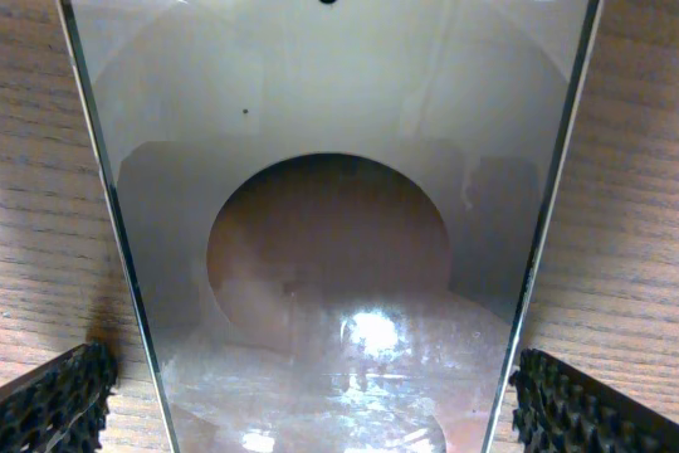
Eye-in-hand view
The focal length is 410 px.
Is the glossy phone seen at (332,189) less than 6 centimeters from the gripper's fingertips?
Yes
